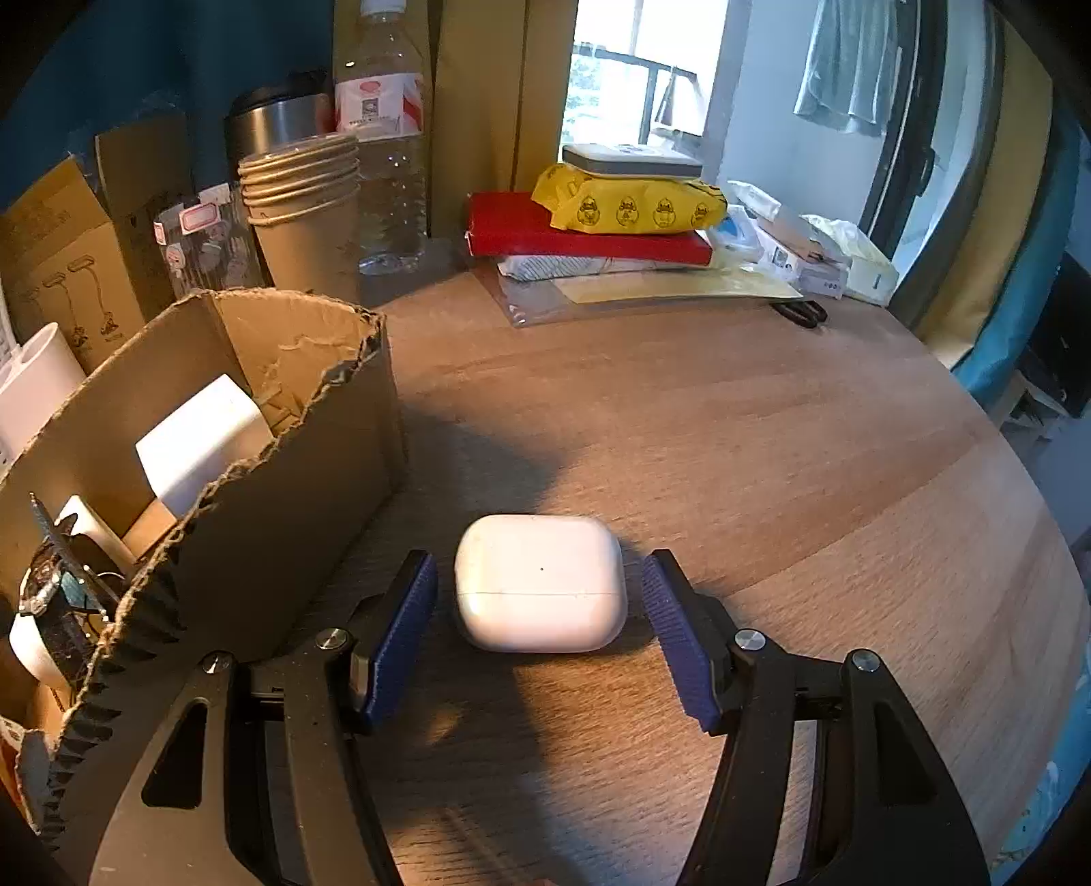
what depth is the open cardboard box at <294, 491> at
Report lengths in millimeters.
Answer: 96
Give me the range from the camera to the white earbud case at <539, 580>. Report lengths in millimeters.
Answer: 114
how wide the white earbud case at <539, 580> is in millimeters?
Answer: 50
